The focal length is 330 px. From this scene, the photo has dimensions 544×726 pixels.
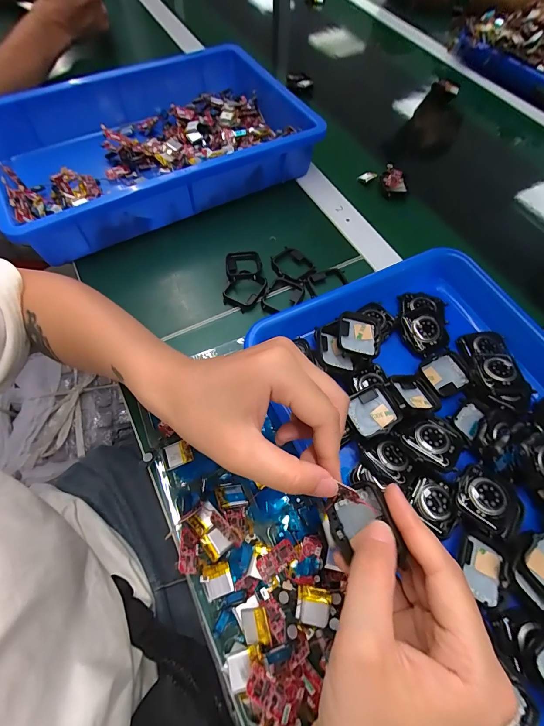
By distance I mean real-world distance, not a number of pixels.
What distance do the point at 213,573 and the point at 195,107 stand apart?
0.579m

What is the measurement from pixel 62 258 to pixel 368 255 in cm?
36.1

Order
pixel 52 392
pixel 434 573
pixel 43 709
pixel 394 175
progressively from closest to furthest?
pixel 434 573, pixel 43 709, pixel 394 175, pixel 52 392

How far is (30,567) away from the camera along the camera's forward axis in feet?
0.713

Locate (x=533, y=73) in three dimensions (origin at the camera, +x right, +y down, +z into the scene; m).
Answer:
(0.433, -0.480, 0.555)

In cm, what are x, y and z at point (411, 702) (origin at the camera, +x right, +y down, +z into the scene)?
(5.4, 13.2, 13.0)

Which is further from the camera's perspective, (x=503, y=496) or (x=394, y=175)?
(x=394, y=175)

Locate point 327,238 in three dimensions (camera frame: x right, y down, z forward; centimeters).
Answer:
(6.7, -15.2, 40.9)

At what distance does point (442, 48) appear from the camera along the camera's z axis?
2.093ft

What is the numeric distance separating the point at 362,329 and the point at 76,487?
1.341 feet

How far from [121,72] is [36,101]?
0.127 metres

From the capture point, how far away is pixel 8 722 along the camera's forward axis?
0.175 metres

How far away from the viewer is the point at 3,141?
0.485 metres

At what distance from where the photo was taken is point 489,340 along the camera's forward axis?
0.307 meters

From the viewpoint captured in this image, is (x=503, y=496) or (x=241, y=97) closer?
(x=503, y=496)

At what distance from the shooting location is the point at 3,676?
0.181m

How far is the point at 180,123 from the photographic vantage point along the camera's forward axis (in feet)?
1.634

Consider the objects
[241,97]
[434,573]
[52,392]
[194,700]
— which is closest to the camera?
[434,573]

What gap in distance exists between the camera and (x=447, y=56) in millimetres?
647

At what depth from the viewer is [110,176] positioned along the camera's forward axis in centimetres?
45.9

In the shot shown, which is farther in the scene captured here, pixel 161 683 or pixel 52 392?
pixel 52 392

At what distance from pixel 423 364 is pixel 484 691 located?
220 mm

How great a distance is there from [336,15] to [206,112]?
653 millimetres
